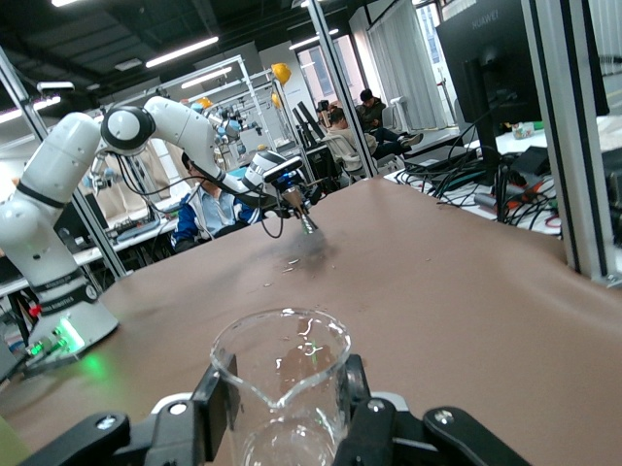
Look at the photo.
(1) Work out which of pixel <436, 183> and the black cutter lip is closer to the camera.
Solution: This photo doesn't show any black cutter lip.
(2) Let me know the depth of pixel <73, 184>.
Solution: About 921 millimetres
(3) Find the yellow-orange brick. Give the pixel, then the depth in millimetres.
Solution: There isn't a yellow-orange brick in this view.
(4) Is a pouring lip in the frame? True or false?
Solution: True
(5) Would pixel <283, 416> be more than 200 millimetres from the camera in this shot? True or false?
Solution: False
